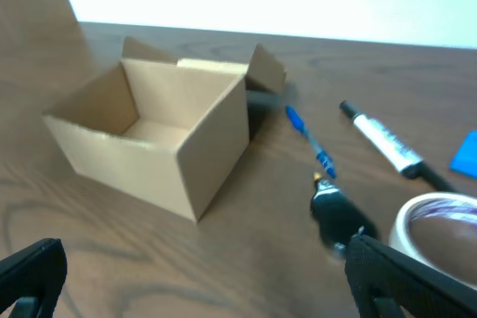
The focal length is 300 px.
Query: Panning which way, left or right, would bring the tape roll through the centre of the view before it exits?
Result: right
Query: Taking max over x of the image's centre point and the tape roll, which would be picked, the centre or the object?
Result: the object
